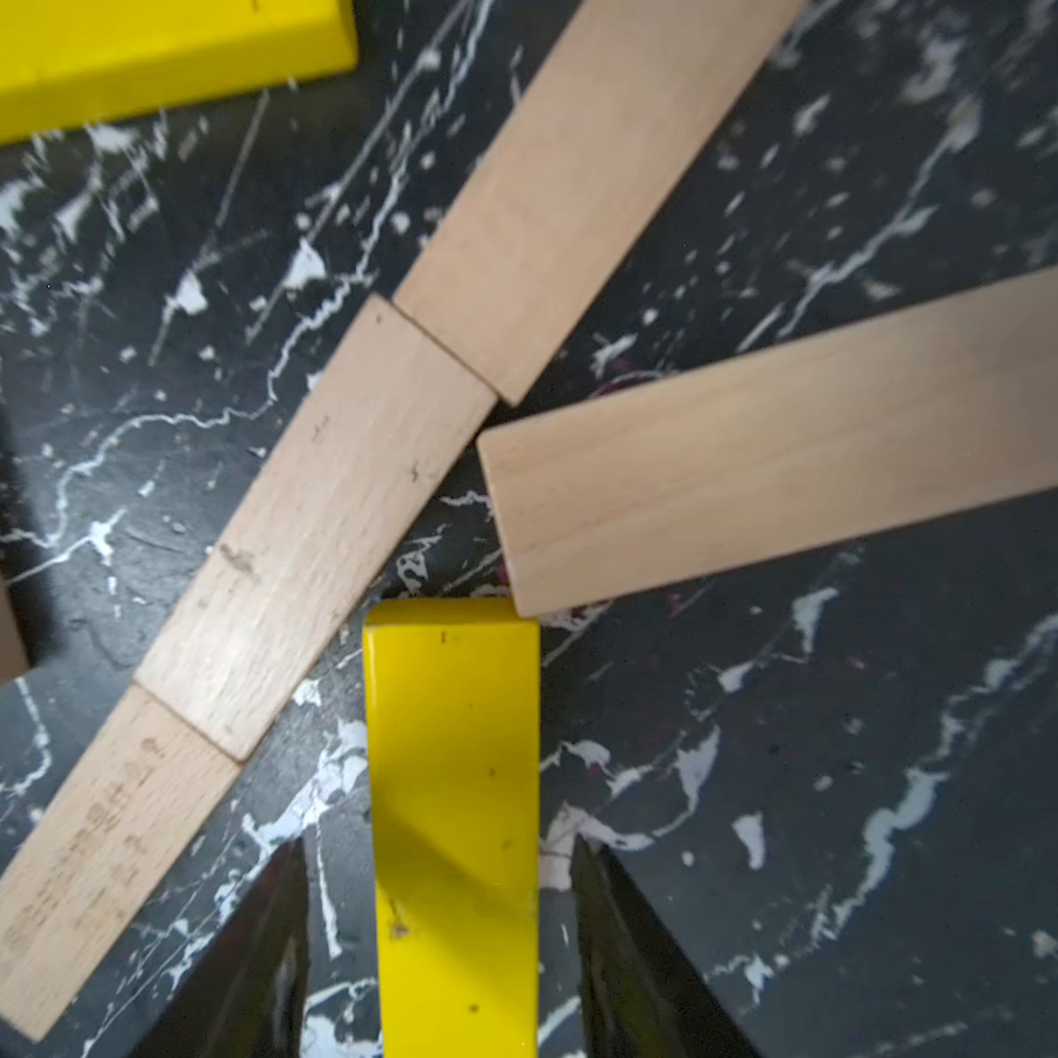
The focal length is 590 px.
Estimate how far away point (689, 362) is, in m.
0.104
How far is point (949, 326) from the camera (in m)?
0.087
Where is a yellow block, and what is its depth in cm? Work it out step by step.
Location: (452, 733)
Opposite edges: (372, 827), (539, 827)
Span in pixels = 539 − 372 = 167 px
Actual span ≈ 2.7 cm
Depth = focal length × actual span ÷ span in pixels = 590 × 2.7 ÷ 167 = 9.5 cm
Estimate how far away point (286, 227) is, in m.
0.104
